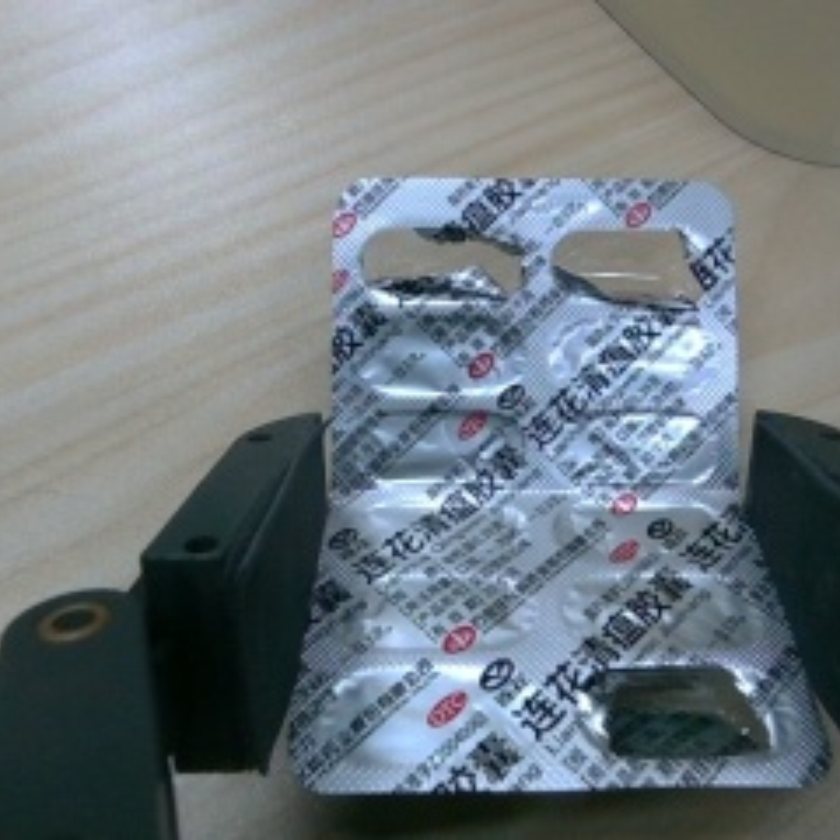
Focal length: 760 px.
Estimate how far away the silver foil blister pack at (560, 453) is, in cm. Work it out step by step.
Real span: about 7.2 cm
Edges: (560, 180), (560, 789)
Apparent span = 789 - 180 = 609 px
Depth = focal length * real span / apparent span = 760 * 7.2 / 609 = 9.0 cm
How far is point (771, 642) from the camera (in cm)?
8.3
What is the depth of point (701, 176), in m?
0.143
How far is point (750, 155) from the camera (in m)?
0.146
